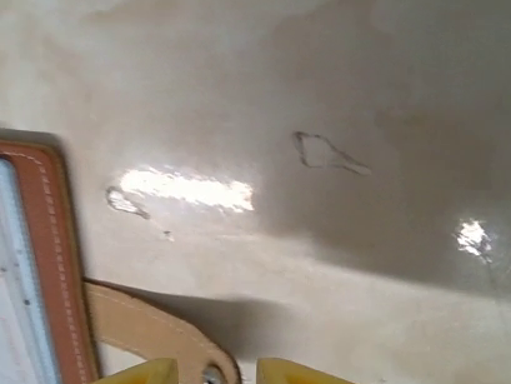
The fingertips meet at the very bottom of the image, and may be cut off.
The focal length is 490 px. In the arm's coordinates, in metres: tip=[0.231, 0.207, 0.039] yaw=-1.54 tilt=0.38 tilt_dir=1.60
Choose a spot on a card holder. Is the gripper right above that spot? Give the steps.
Card holder: at (53, 253)
Where the gripper would land: (266, 287)
Error right in the image ≈ -0.059 m
Error up in the image ≈ 0.000 m
Image right, in the arm's axes = (cos(yaw), sin(yaw)) = (cos(-1.54), sin(-1.54)) = (0.031, -1.000)
Image up, in the arm's axes = (-sin(yaw), cos(yaw)) = (1.000, 0.031)
Move = error right × image right + error up × image up = -0.059 × (0.031, -1.000) + 0.000 × (1.000, 0.031) = (-0.002, 0.059) m
Target = tip + move = (0.231, 0.207) + (-0.002, 0.059) = (0.229, 0.266) m
Length of the move = √((-0.002)² + 0.059²) = 0.059 m
Lined up (within 0.02 m)? 0.059 ≥ 0.02, so no
